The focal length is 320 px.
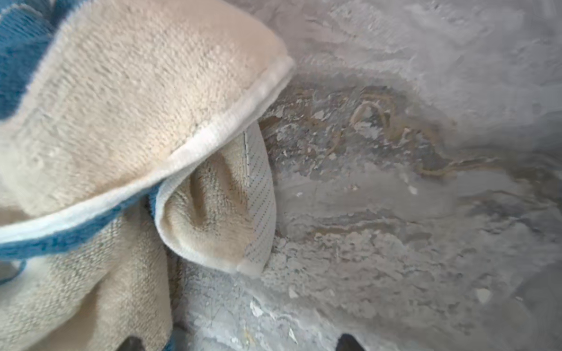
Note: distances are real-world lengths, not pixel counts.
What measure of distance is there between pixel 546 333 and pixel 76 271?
0.591ft

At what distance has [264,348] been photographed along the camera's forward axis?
15.0cm

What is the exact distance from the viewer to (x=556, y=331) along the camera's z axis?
13.6 centimetres

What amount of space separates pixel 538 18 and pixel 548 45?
0.012 metres

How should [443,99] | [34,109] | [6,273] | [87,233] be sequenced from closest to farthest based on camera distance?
[34,109]
[87,233]
[6,273]
[443,99]

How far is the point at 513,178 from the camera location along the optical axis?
0.145 m

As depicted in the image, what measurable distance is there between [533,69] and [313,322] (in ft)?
0.456

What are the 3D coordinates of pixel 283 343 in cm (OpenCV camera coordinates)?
(0.0, 7.3, 14.9)

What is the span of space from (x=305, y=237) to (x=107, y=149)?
0.320 feet

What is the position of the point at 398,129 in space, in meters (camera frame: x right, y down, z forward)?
(0.052, -0.020, 0.154)

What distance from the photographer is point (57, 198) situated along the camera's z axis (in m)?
0.083

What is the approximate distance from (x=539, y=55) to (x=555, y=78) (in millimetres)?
11

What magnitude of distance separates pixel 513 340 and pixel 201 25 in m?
0.158

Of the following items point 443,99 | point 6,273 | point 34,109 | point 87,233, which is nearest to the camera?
point 34,109

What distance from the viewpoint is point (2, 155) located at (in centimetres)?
7.5

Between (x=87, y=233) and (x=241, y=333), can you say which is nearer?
(x=87, y=233)

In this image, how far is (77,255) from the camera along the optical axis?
0.111 metres

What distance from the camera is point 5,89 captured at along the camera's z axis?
0.249 feet

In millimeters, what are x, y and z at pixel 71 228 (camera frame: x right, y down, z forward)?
(-64, 15, 89)

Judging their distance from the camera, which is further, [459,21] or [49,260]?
[459,21]

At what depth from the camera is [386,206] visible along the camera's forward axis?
0.150 m

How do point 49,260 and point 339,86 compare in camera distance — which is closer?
point 49,260

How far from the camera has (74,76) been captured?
77mm
